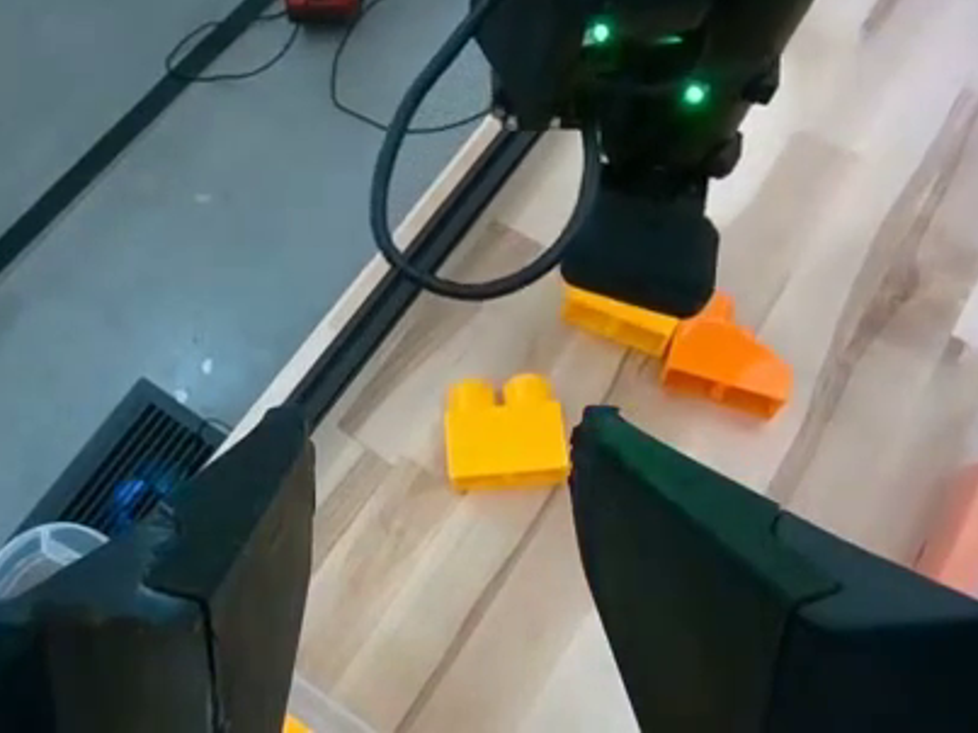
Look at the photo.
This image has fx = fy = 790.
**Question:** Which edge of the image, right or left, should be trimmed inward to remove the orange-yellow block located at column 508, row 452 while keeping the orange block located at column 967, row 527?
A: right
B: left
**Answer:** B

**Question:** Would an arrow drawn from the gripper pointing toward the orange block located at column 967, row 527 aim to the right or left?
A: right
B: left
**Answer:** A

